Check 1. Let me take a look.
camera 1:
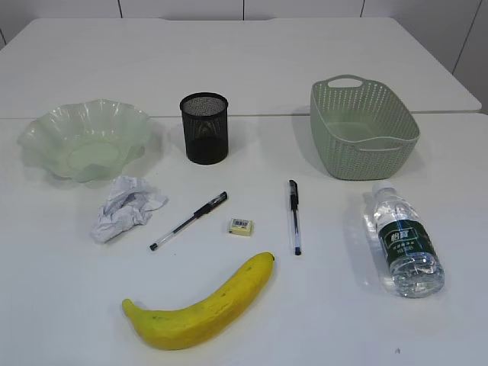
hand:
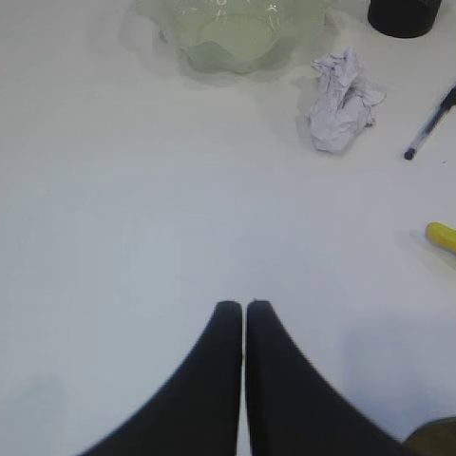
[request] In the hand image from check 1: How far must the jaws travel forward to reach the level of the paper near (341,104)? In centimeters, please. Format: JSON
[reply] {"result_cm": 36.7}
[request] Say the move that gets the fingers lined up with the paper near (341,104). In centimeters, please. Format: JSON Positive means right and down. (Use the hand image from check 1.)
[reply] {"right_cm": 10.0, "down_cm": -0.7}
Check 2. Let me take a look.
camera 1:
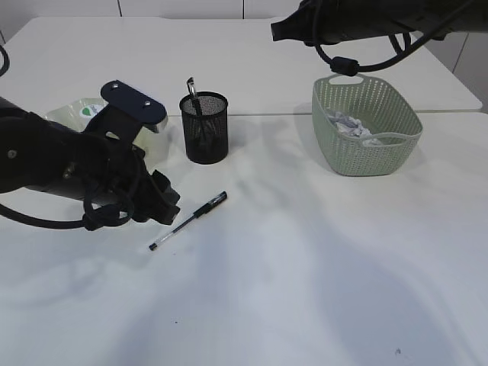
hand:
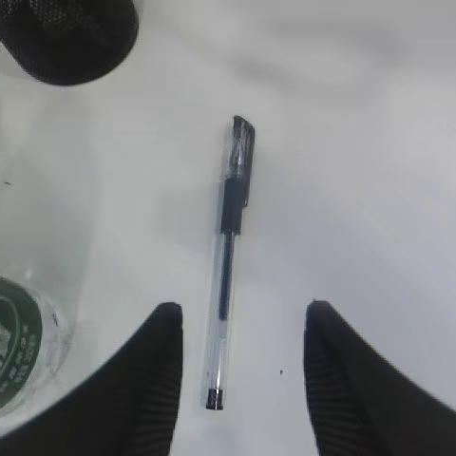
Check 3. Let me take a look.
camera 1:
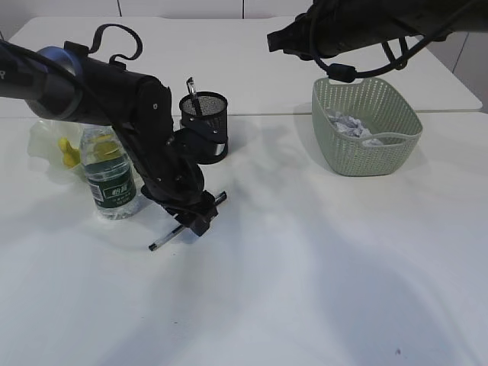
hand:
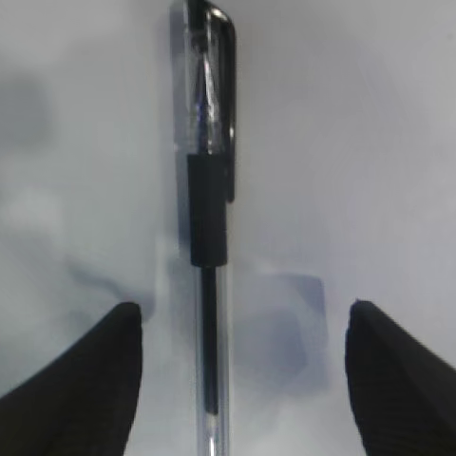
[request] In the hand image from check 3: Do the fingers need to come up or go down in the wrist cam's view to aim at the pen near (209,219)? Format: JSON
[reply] {"result": "up"}
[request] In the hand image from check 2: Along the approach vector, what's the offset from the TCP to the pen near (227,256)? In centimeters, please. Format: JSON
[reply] {"result_cm": 11.0}
